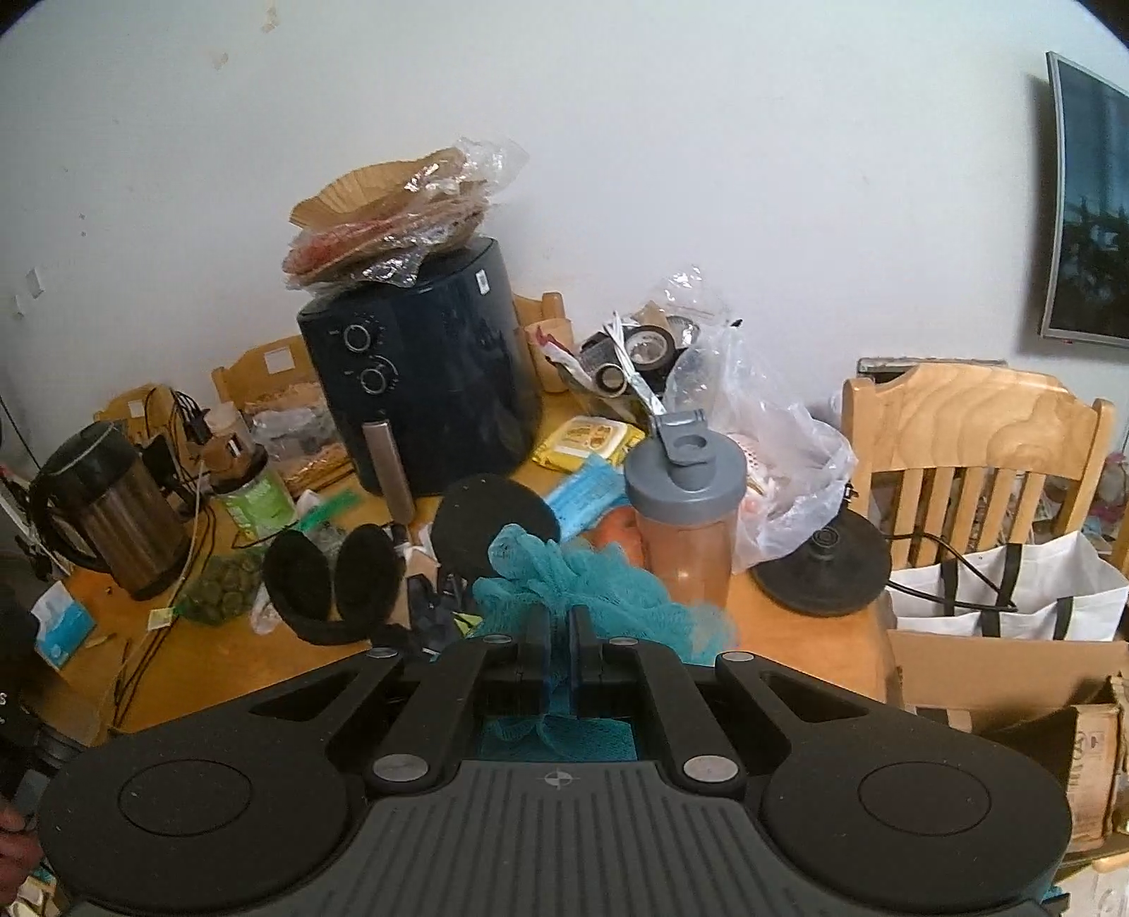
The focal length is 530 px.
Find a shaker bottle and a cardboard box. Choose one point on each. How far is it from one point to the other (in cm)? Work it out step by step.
Shaker bottle: pixel (684, 475), depth ≈ 33.2 cm
Cardboard box: pixel (938, 673), depth ≈ 41.2 cm
Difference in the image plane ≈ 36.4 cm
Depth difference = 41.2 - 33.2 = 8.0 cm
Distance = √(difference in the image plane² + depth difference²) = √(36.4² + 8.0²) = 37.3 cm
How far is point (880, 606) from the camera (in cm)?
42.5
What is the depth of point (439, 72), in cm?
62.3
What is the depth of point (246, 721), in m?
0.07
